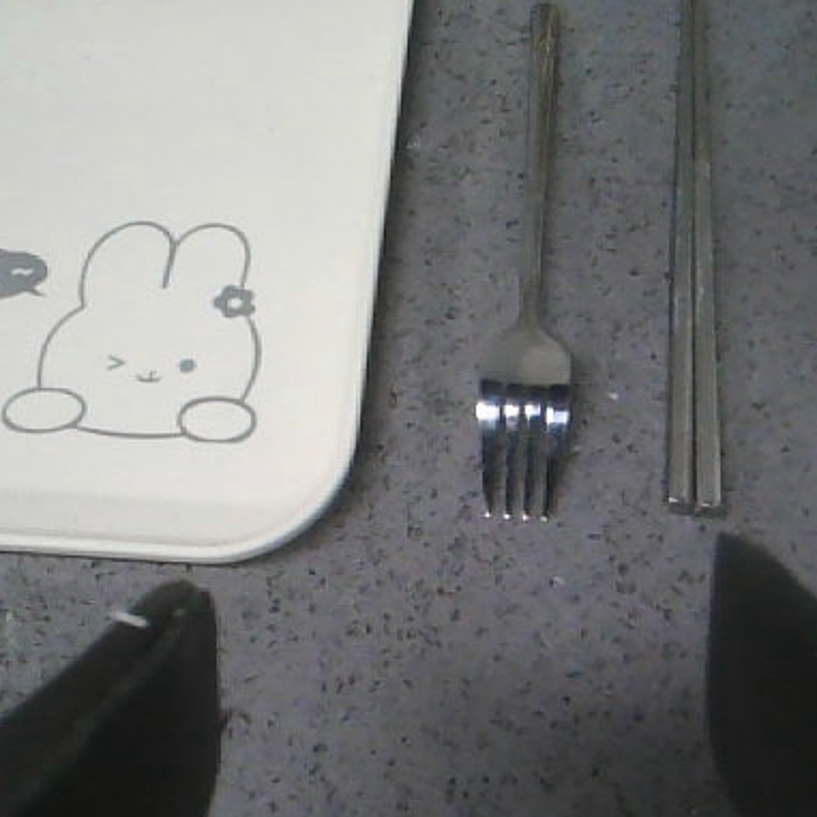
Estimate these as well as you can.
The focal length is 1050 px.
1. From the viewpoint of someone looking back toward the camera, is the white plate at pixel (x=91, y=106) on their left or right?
Right
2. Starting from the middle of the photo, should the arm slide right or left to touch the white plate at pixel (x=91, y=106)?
Left
